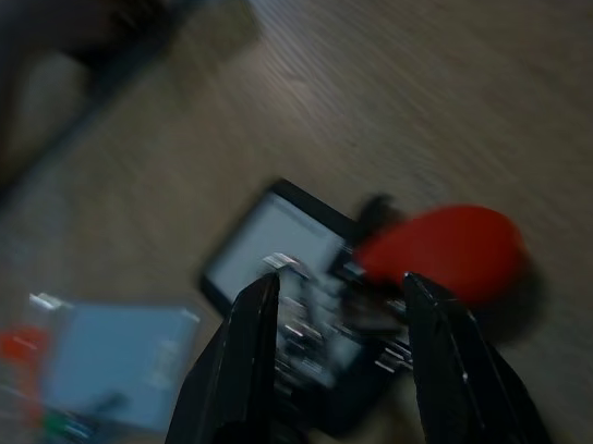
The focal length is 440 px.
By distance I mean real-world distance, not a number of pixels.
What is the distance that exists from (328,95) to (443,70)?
0.203ft

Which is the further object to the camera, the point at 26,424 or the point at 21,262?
the point at 21,262

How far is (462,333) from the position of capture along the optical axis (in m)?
0.079

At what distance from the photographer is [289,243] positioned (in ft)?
0.628

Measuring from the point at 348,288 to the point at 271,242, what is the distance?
5.0cm

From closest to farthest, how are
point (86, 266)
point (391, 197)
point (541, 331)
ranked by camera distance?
point (541, 331) → point (391, 197) → point (86, 266)

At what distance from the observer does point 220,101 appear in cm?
28.6

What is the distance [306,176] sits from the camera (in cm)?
21.7

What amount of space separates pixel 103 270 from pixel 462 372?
0.232 metres

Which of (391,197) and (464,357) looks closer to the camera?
(464,357)

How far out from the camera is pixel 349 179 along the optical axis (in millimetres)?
205

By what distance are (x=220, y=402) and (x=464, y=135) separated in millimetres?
158

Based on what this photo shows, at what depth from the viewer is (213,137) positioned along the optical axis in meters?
0.268

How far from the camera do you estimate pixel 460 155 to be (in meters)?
0.181

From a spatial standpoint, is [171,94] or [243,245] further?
[171,94]

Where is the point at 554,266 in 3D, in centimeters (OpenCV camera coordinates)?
(8.4, 1.4, 13.8)

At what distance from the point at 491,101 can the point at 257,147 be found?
4.76 inches

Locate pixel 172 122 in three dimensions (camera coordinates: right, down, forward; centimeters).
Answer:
(-8.3, -6.7, 29.8)

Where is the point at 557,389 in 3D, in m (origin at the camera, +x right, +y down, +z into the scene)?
(0.076, 0.049, 0.122)

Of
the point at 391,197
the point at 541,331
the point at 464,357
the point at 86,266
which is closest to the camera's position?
the point at 464,357

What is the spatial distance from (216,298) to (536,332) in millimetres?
129

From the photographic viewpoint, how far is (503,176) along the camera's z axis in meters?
0.166

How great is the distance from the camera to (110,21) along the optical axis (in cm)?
33.6
